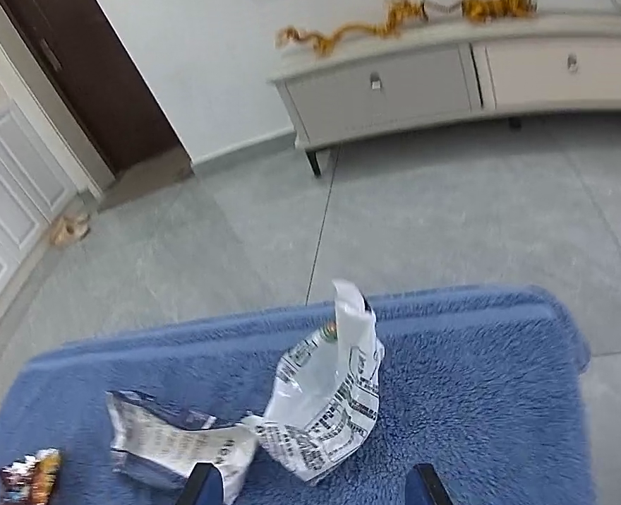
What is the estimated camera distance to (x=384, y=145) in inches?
62.90

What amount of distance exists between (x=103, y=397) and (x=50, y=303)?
5.530 feet

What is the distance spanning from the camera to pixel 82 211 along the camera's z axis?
2.440 metres

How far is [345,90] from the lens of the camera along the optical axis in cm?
132.6

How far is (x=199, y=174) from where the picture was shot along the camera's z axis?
77.55 inches

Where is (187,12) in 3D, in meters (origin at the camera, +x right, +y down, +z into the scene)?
(-0.458, -0.960, 1.455)

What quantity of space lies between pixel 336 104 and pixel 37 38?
2.115 metres

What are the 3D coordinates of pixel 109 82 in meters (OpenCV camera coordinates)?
(-1.171, -1.092, 2.286)

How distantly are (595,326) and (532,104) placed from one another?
0.830 m

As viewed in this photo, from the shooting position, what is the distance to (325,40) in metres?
1.363

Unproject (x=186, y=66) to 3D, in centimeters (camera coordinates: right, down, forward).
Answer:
(-49.0, -78.6, 162.1)

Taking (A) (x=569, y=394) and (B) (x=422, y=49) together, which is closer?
(A) (x=569, y=394)

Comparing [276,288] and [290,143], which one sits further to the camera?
[290,143]

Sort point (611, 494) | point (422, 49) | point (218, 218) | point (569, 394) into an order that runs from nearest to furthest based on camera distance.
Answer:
point (569, 394) < point (611, 494) < point (422, 49) < point (218, 218)

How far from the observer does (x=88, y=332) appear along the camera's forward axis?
1.379 meters

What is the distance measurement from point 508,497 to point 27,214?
8.739 ft

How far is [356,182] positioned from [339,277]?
463 millimetres

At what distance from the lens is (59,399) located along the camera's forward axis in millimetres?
378

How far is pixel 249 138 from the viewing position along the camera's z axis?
6.002 ft

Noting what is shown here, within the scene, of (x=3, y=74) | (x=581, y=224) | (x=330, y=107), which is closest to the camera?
(x=581, y=224)

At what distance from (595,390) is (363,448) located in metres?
0.635

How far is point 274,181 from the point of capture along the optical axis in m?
1.660

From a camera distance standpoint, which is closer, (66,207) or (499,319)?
(499,319)
